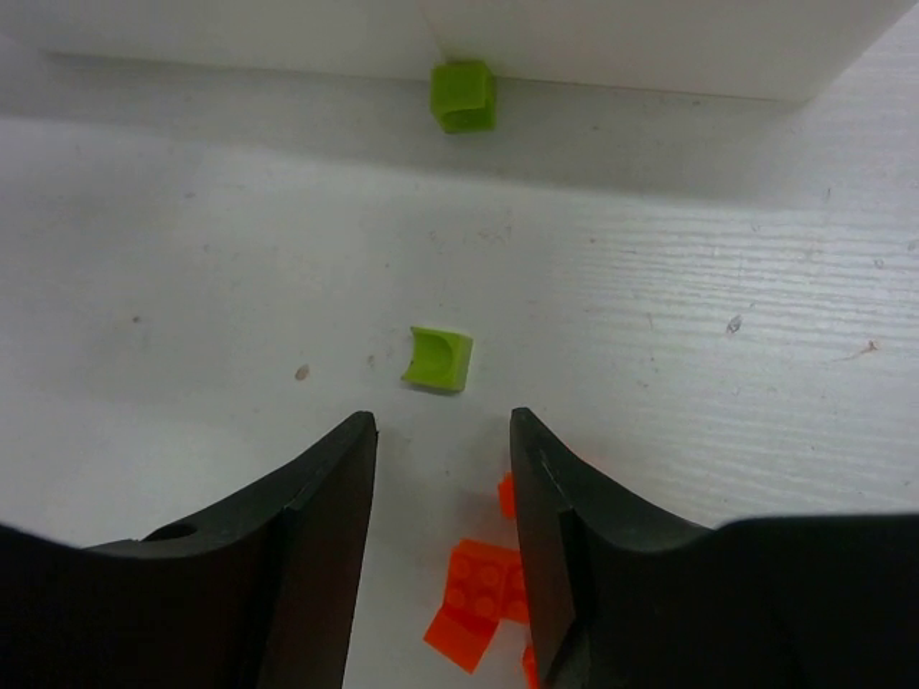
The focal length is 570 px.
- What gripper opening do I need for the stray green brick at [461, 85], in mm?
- 18mm.
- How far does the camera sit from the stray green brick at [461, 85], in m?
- 0.160m.
